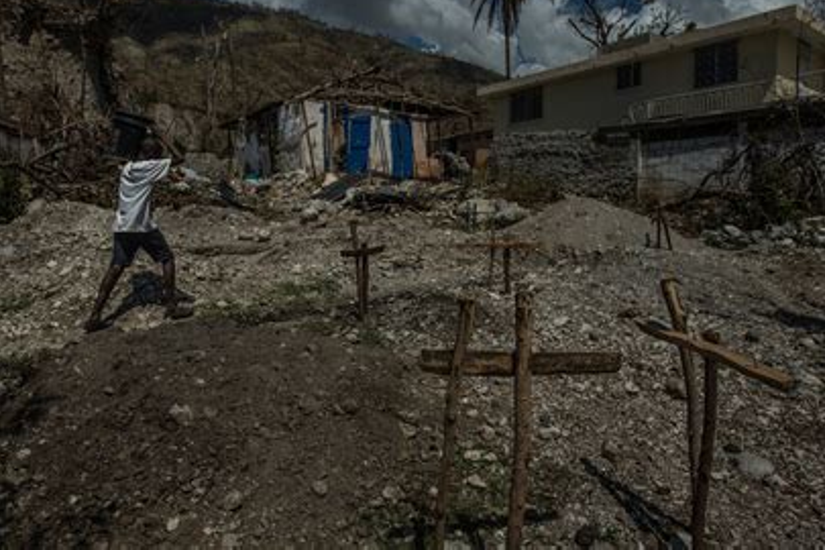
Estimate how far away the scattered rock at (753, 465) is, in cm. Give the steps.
Edges: (735, 457), (774, 473)
Actual size ≈ 23.0 cm
Size in the image = √((774 − 735)² + (473 − 457)²) = 42 px
Focal length ≈ 550 px
Distance from the camera = focal length × actual size / size in the image = 550 × 23.0 / 42 = 301.2 cm
